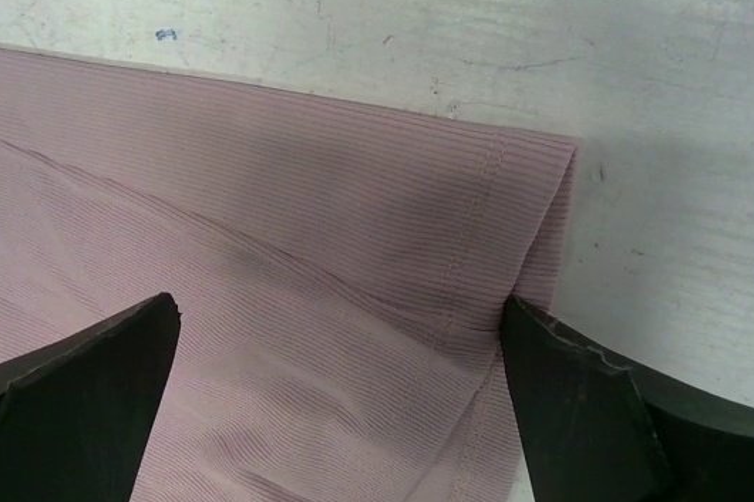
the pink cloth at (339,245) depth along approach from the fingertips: 2 centimeters
